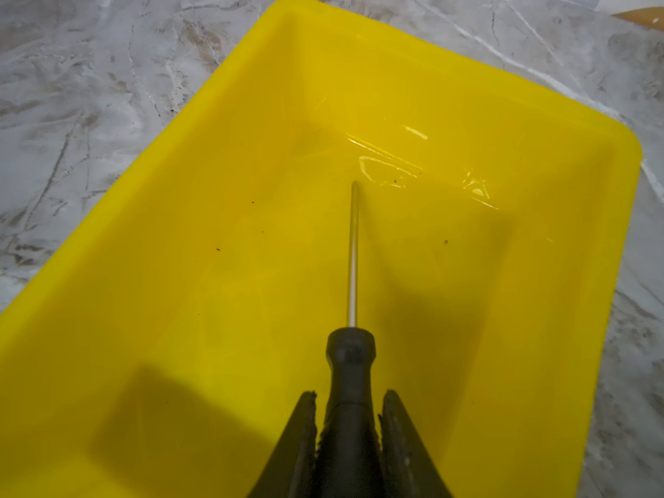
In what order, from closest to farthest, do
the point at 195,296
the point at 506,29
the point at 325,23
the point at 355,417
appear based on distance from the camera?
the point at 355,417, the point at 325,23, the point at 195,296, the point at 506,29

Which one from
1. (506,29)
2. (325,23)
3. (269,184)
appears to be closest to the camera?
(325,23)

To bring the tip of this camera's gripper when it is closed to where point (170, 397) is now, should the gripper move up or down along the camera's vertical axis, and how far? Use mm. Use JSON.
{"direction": "down", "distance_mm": 24}

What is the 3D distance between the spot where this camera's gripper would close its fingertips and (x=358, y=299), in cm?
7.2

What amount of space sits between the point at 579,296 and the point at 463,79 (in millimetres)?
97

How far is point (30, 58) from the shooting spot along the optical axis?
23.8 centimetres

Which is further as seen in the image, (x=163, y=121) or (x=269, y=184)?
(x=163, y=121)

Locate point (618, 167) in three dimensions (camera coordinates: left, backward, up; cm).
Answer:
(-11.4, -10.3, 3.0)

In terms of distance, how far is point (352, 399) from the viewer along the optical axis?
8.0 cm

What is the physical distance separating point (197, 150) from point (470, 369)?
0.17 m

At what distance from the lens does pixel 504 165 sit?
0.473 feet

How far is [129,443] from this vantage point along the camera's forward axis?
148 millimetres

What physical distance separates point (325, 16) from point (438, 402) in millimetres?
192

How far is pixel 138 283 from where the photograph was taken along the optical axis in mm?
129

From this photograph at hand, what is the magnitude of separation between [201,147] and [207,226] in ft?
0.14

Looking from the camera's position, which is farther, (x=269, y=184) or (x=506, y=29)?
(x=506, y=29)

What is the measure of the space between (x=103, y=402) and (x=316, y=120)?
7.44 inches

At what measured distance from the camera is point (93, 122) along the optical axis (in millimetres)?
215

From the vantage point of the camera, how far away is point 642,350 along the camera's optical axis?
149 millimetres

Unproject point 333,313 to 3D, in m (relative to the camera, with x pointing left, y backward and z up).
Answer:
(-0.001, -0.161, -0.034)

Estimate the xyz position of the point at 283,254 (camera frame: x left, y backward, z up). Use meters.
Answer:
(0.029, -0.173, -0.003)

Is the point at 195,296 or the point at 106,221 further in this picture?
the point at 195,296

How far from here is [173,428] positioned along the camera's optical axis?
0.15 m

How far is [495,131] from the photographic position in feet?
0.43

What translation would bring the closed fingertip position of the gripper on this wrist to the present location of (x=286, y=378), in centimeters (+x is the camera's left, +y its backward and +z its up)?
(2.9, -5.8, -1.6)

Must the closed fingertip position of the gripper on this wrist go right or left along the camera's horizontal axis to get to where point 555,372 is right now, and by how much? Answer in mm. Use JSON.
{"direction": "right", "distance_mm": 66}
